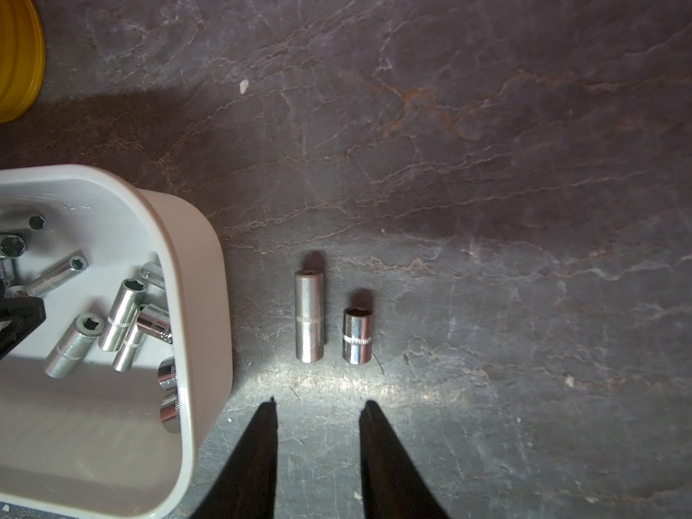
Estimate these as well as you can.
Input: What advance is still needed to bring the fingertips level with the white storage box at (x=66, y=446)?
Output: About 56 millimeters
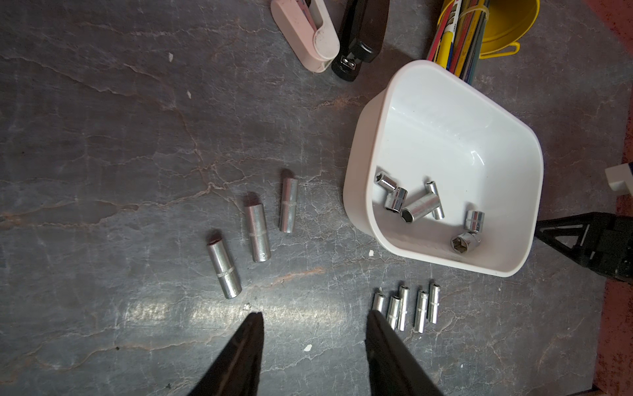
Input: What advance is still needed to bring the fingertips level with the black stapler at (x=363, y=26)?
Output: About 176 millimeters
